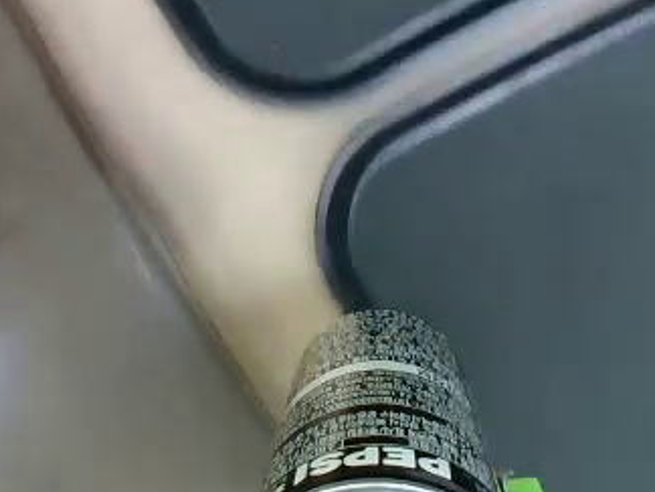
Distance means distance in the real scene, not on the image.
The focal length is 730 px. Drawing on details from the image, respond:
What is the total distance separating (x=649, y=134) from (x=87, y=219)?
0.259 meters

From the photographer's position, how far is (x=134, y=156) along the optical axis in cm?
32.0

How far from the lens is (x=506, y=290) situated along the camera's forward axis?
32.5 centimetres

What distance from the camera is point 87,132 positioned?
1.032 feet

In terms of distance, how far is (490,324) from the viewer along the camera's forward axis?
0.329 metres

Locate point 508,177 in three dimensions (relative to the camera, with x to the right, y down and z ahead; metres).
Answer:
(0.079, -0.031, 0.315)

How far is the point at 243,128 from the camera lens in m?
0.316

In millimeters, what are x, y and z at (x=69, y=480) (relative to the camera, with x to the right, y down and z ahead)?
(-137, 121, 354)

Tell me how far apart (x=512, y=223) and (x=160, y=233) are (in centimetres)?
15.8

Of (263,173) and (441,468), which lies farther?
(263,173)

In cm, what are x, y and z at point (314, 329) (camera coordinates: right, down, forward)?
(-0.6, 3.8, 33.3)

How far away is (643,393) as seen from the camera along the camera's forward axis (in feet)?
1.092

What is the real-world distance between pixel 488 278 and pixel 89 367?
7.65 inches

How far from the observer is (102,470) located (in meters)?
0.351

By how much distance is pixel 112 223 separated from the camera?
324 mm

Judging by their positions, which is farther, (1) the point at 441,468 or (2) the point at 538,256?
(2) the point at 538,256

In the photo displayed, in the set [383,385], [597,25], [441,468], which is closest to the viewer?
[441,468]

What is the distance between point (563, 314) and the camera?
32.6 cm

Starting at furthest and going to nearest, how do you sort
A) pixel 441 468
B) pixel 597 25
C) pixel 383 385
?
pixel 597 25, pixel 383 385, pixel 441 468

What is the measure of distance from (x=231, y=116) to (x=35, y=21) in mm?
104

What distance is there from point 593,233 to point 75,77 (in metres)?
0.245

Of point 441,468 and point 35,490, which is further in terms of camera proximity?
point 35,490

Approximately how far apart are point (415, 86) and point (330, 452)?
21.7 cm
